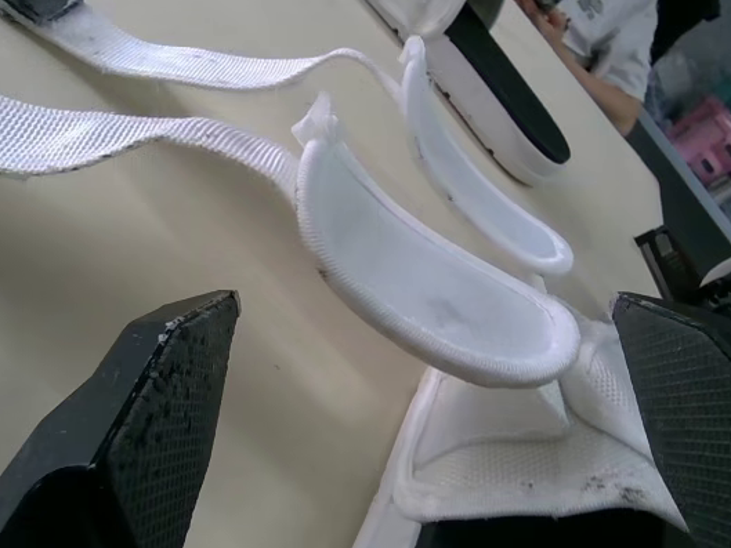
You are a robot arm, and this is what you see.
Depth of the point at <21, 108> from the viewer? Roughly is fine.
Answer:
13cm.
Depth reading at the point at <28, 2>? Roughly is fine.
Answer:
15cm.
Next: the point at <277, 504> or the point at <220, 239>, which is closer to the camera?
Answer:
The point at <277, 504>.
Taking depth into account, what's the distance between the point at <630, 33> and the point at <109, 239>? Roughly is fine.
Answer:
115cm.
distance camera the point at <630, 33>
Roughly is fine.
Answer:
103cm.
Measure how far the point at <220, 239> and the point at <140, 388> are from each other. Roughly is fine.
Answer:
11cm.
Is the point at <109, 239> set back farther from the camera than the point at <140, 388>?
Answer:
Yes.
